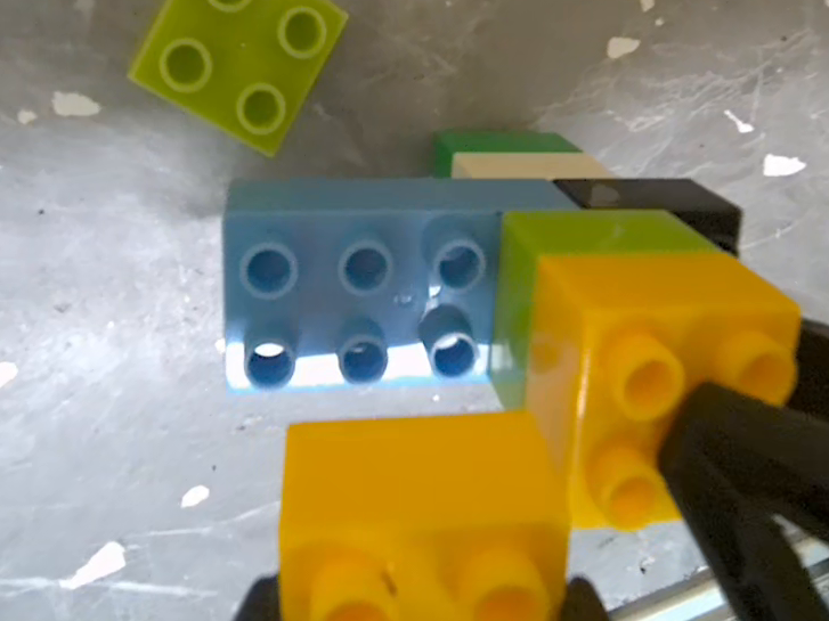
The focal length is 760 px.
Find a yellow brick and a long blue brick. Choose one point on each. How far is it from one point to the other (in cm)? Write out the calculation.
Yellow brick: at (425, 507), depth ≈ 8.5 cm
Long blue brick: at (357, 260), depth ≈ 13.9 cm
Difference across the image ≈ 2.4 cm
Depth difference = 13.9 - 8.5 = 5.4 cm
Total distance = sqrt(difference across the image^2 + depth difference^2) = sqrt(2.4^2 + 5.4^2) = 5.9 cm
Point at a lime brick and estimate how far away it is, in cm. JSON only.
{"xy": [243, 32], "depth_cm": 14.7}
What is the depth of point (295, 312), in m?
0.138
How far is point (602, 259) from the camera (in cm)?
12.1
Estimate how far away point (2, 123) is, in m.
0.154
